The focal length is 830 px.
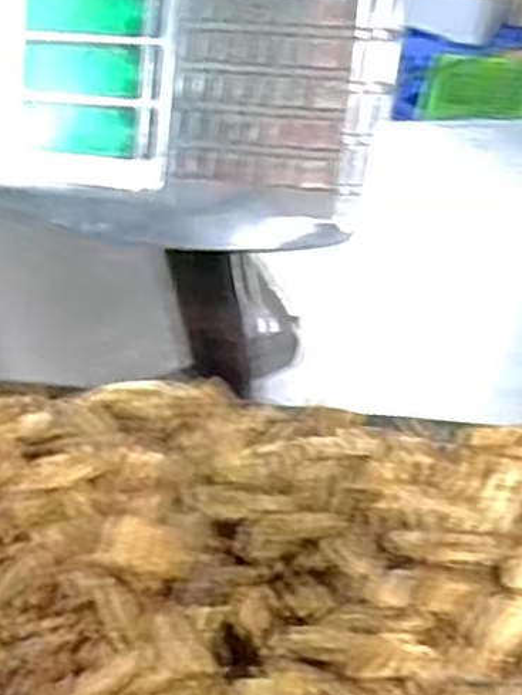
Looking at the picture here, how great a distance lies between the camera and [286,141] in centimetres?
43.6

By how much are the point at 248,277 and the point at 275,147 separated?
332 millimetres

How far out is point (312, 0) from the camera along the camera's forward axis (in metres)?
0.42

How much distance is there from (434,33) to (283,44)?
171.0 cm

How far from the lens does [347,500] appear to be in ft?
1.68

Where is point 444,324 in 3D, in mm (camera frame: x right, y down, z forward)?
(185, -22, 844)

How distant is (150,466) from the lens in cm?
51.0

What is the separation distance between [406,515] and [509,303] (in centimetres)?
39.7

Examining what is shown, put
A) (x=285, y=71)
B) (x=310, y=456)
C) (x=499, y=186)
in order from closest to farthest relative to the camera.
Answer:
1. (x=285, y=71)
2. (x=310, y=456)
3. (x=499, y=186)

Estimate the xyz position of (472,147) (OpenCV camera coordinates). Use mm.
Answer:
(225, -212, 908)

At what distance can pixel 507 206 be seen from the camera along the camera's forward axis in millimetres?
879

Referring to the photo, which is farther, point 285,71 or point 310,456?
point 310,456

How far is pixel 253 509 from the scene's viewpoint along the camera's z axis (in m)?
0.49

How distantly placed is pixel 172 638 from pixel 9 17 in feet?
1.15

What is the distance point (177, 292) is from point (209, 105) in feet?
0.55

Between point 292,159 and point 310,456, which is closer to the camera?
point 292,159

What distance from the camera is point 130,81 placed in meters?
0.46

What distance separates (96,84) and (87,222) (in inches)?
2.92

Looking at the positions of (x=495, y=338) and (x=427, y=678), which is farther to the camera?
(x=495, y=338)

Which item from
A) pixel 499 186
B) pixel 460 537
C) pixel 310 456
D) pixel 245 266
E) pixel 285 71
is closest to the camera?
pixel 285 71

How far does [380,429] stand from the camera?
1.873ft

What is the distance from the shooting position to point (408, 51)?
1.96 metres

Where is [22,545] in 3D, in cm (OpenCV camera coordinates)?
(-14.4, 11.9, 49.2)
